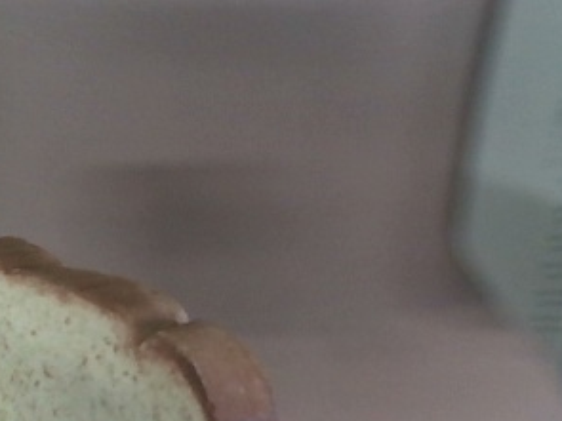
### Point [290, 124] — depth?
about 17.1 inches

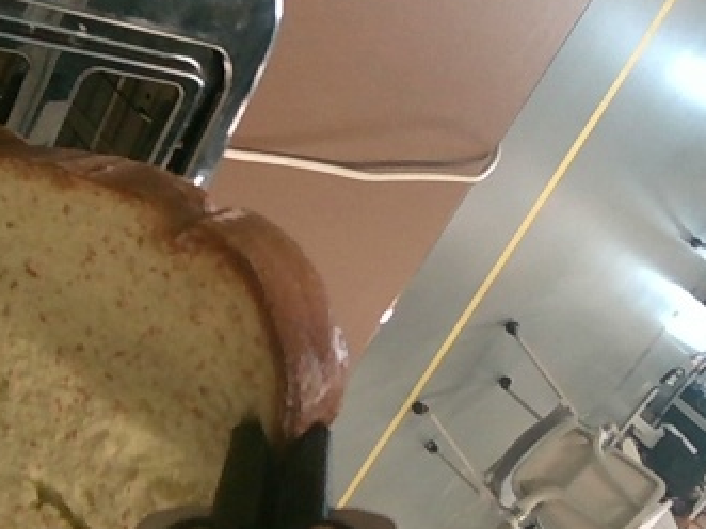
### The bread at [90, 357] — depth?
about 7.0 inches

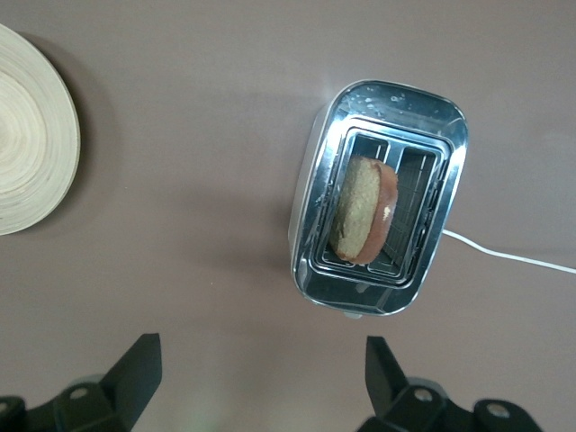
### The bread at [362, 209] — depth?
about 13.5 inches

